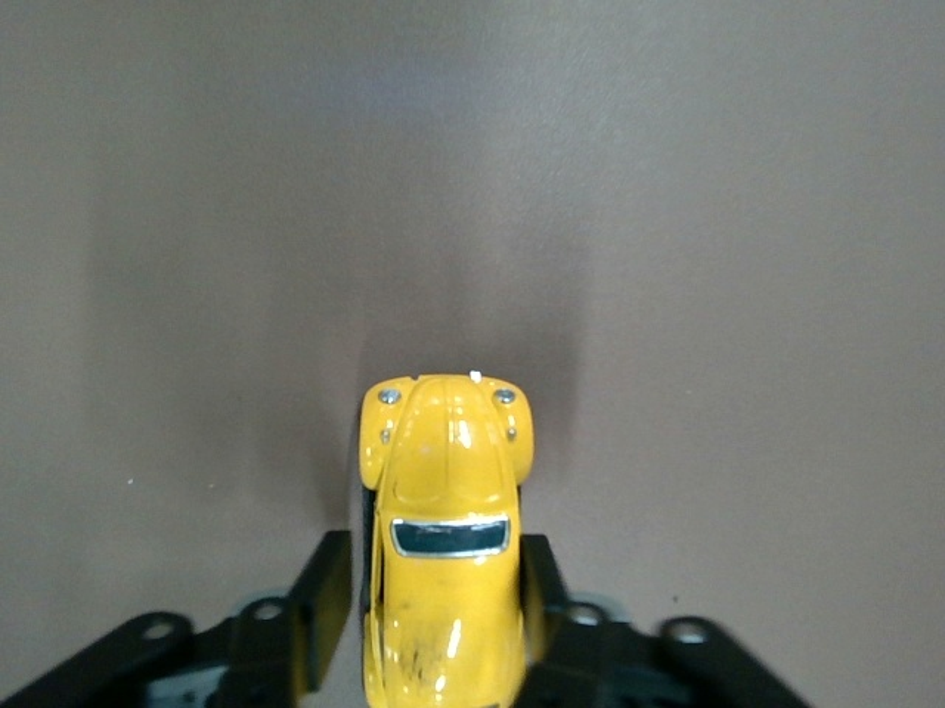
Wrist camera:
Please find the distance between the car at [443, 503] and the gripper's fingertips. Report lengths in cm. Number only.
4.2
